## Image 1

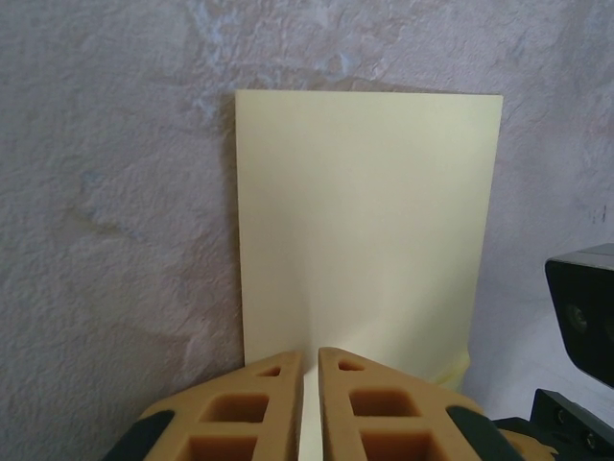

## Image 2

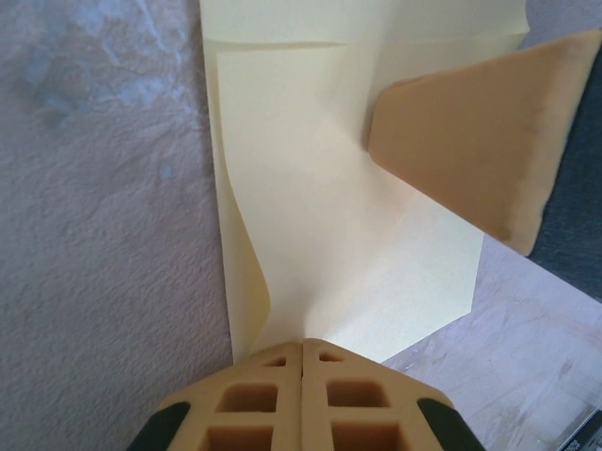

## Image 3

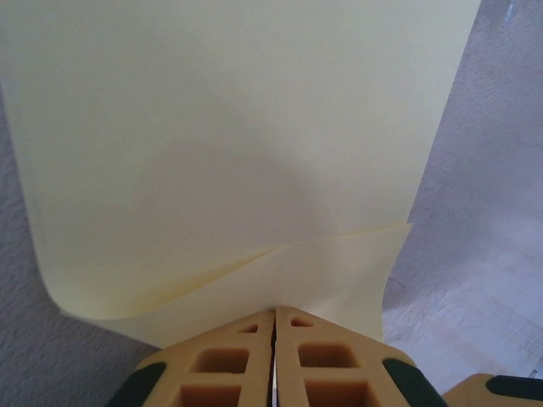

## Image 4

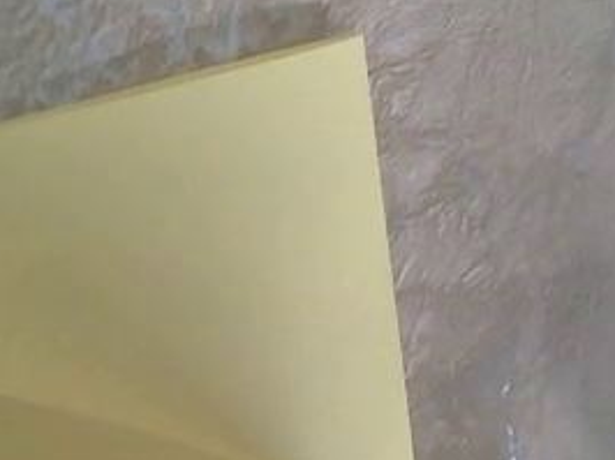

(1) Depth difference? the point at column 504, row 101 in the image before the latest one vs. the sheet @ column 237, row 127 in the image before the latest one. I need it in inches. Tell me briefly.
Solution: About 2.0 inches further away.
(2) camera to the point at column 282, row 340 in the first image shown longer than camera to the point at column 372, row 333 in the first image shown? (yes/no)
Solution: No.
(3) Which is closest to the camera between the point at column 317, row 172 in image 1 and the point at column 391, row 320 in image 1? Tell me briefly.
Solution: the point at column 317, row 172 in image 1
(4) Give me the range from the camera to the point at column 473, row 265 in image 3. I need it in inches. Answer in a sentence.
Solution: It's 6.5 inches away.
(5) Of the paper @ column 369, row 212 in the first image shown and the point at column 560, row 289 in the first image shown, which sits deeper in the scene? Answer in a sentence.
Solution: The point at column 560, row 289 in the first image shown, it's more distant.
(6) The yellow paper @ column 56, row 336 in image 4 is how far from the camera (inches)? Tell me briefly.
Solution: 2.8 inches from the camera.
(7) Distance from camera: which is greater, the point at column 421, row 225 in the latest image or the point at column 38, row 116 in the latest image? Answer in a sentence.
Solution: I think the point at column 421, row 225 in the latest image.
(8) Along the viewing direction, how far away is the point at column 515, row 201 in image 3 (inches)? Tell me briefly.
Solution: Close to 6.4 inches.
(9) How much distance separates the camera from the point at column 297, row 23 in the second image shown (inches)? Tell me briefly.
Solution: About 2.7 inches from the camera.
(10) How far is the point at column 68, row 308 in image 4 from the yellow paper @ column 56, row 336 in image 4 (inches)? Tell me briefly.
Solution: Estimated: 0.1 inches.
